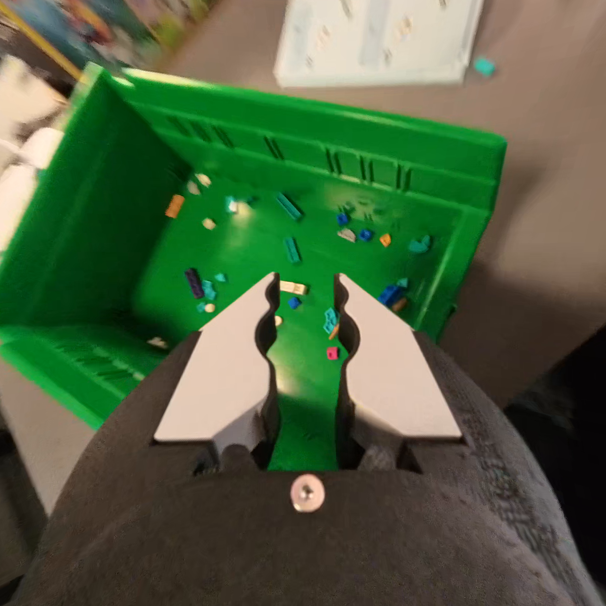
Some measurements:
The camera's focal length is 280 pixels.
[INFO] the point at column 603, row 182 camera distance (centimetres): 19.1
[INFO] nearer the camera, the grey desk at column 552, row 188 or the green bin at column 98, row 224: grey desk
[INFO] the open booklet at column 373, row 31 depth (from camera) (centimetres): 24.9
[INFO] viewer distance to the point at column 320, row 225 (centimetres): 24.6
